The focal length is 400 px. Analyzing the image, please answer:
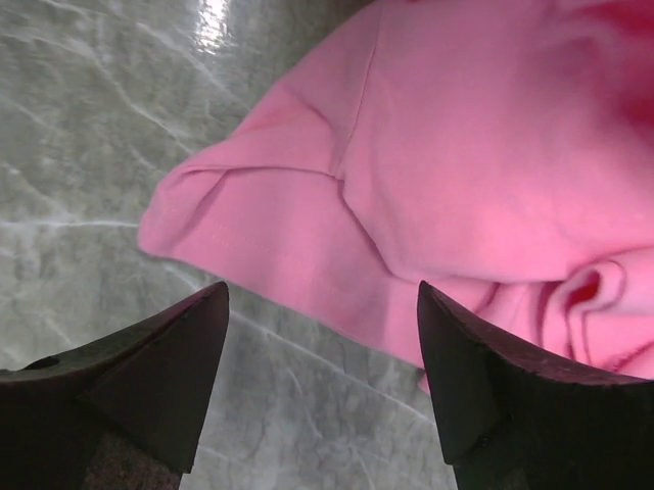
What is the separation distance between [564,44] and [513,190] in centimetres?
6.0

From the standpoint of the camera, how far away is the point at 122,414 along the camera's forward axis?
0.254ft

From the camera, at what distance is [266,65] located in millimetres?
160

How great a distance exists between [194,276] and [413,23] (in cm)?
13.8

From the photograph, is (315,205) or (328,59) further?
(315,205)

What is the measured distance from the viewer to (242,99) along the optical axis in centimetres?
16.3

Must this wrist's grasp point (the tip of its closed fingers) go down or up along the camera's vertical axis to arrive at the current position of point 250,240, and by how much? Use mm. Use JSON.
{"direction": "up", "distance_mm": 19}

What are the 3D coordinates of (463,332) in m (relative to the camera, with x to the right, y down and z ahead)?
(0.031, 0.021, 0.096)

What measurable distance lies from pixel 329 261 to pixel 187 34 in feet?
0.356

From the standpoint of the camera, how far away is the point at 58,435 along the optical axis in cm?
6.1

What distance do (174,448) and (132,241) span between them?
0.103m

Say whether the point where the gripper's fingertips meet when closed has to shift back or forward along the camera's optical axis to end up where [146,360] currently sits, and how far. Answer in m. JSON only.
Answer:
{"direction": "back", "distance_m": 0.062}

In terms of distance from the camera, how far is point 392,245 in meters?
0.170

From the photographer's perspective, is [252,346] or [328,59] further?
[252,346]

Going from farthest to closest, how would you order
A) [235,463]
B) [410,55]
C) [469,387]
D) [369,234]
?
[235,463] → [369,234] → [410,55] → [469,387]

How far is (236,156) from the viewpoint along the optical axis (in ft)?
0.523

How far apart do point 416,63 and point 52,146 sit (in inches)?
5.91

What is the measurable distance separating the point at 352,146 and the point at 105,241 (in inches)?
4.51

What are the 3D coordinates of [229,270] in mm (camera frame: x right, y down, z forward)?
(-47, 12, 179)

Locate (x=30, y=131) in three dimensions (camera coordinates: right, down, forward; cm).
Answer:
(-12.3, -4.5, 16.1)

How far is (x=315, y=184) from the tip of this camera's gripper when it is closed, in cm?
4.9

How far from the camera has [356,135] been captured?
0.158 metres

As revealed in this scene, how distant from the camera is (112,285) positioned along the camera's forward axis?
0.180 m

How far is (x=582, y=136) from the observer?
163 millimetres

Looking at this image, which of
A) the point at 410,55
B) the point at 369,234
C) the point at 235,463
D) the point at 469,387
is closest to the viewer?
the point at 469,387

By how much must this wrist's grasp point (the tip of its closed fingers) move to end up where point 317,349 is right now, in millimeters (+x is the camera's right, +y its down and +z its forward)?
(-3, 34, 47)

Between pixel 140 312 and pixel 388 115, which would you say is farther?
pixel 140 312
